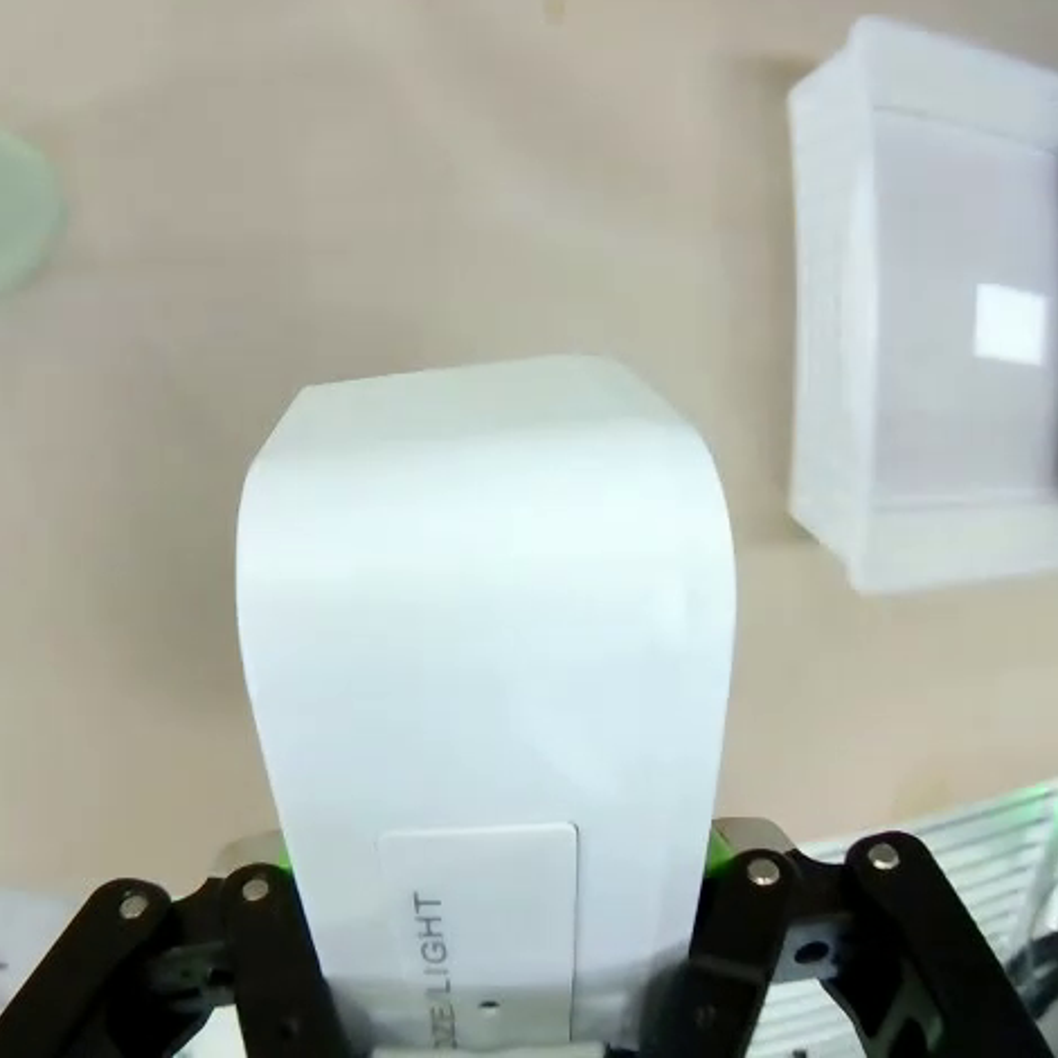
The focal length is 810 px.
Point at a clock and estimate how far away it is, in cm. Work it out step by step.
Pixel: (482, 651)
Endpoints: (256, 717), (728, 693)
Span in the image = sqrt((728 - 256)**2 + (717 - 693)**2) = 473 px
True span ~ 4.9 cm
Depth = focal length * true span / span in the image = 810 * 4.9 / 473 = 8.4 cm
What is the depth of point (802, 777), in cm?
39.4
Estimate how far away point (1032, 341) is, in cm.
32.5
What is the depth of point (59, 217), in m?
0.287
